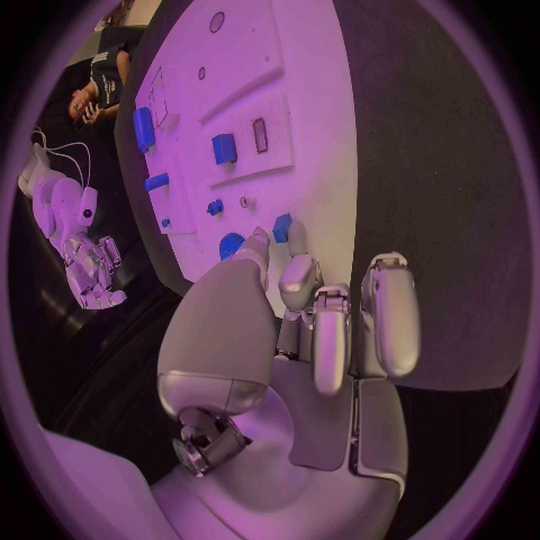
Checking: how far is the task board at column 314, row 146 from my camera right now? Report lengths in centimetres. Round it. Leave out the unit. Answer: 11
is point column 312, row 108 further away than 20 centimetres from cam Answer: nope
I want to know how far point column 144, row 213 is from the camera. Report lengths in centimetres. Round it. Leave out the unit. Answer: 37
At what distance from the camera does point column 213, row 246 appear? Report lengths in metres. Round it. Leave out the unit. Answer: 0.24
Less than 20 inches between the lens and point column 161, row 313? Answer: nope
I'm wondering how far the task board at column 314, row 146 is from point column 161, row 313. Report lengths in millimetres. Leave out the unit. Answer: 1194
